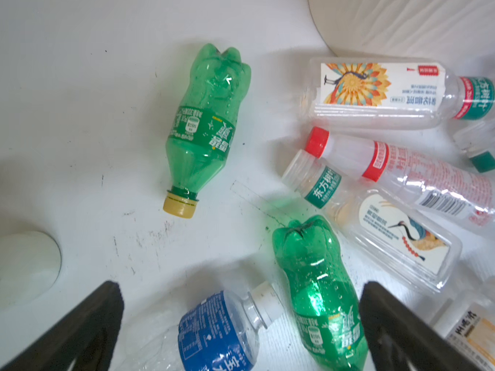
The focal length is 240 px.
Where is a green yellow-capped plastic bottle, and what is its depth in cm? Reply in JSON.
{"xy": [197, 146], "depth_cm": 22.2}
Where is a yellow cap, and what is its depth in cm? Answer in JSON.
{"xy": [178, 206], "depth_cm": 22.8}
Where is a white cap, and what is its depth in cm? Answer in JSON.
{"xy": [265, 299], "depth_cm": 22.0}
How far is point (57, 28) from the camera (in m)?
0.29
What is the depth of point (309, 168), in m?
0.24
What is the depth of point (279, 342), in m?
0.26
